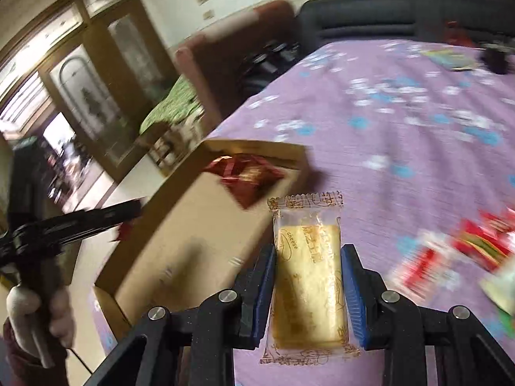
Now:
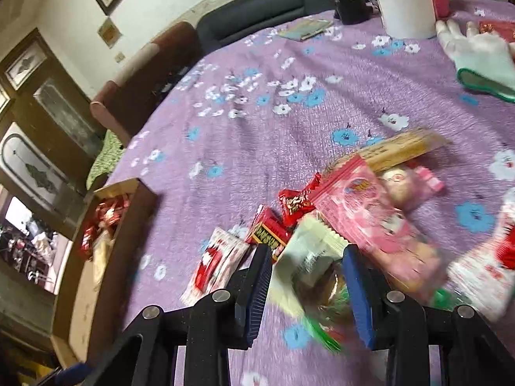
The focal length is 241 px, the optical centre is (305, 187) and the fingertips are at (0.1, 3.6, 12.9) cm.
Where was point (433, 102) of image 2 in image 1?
out of view
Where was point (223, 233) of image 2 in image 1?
[431, 235]
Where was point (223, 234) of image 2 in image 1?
[432, 236]
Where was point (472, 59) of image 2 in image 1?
out of view
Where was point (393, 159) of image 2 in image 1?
out of view
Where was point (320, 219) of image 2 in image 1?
out of view
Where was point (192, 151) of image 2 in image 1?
[360, 139]
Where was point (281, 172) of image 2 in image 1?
[477, 195]
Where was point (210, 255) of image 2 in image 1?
[425, 253]
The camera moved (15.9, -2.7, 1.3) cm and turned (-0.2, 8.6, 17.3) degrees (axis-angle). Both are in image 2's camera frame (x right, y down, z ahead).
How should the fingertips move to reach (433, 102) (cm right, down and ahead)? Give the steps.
In image 1: out of view, so can't triangulate
Depth ≈ 18.1 cm
Right of the camera ≈ 11.2 cm
Down from the camera ≈ -7.5 cm
From the fingertips = (right, down, depth) − fingertips = (11.2, -7.5, 18.1) − (0.1, 3.6, 12.9) = (11.1, -11.1, 5.2) cm
Would the fingertips close on that exact spot? no
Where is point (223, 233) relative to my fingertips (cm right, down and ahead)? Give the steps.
In image 1: (431, 235)
Lens distortion: too large to triangulate
Depth ≈ 18.5 cm
Right of the camera ≈ -6.7 cm
Down from the camera ≈ 3.7 cm
From the fingertips = (right, down, depth) − fingertips = (-6.7, 3.7, 18.5) − (0.1, 3.6, 12.9) = (-6.8, 0.1, 5.6) cm
Would the fingertips close on that exact spot? no
